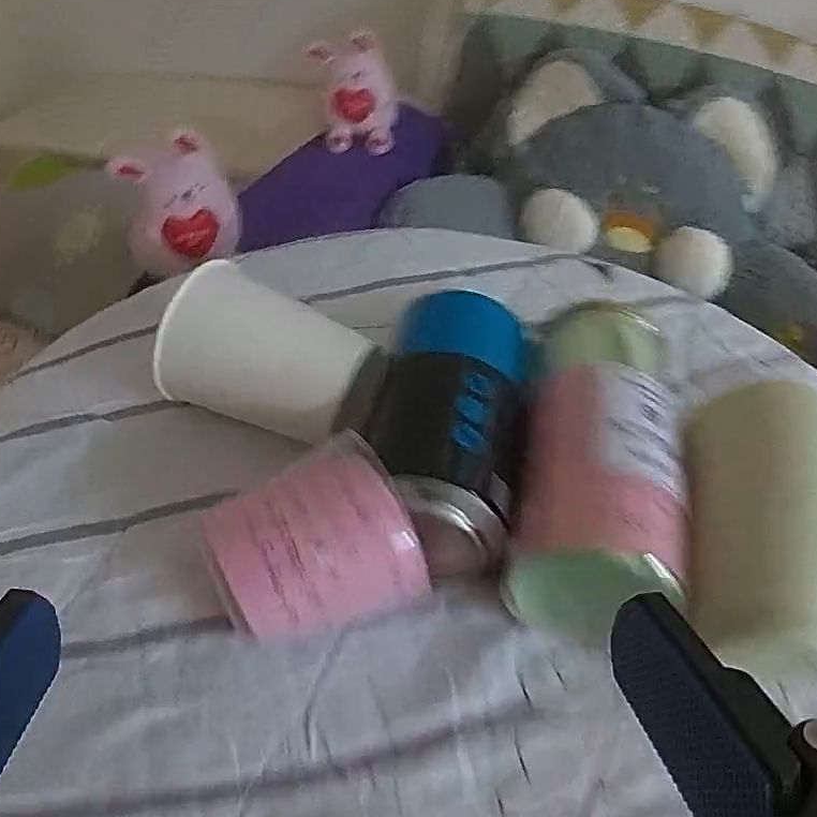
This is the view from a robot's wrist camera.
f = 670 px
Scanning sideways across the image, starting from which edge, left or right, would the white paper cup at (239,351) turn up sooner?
left
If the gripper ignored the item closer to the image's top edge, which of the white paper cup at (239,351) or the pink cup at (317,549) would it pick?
the pink cup
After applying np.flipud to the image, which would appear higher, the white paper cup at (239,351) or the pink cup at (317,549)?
the pink cup
